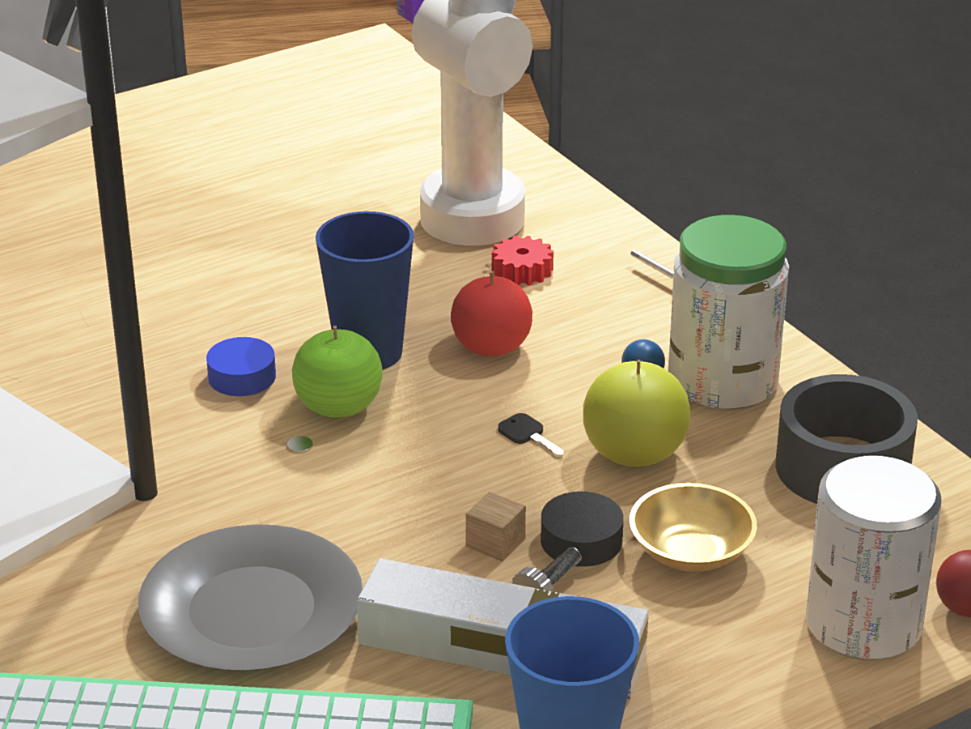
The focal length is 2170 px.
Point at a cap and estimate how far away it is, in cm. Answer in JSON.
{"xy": [583, 526], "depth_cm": 143.9}
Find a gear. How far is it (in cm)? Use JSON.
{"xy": [523, 260], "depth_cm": 172.5}
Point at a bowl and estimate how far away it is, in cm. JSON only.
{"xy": [693, 526], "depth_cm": 146.6}
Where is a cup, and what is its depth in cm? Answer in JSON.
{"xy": [367, 277], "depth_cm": 156.9}
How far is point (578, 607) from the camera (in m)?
1.277
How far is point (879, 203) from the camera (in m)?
3.299
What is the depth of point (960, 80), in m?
3.639
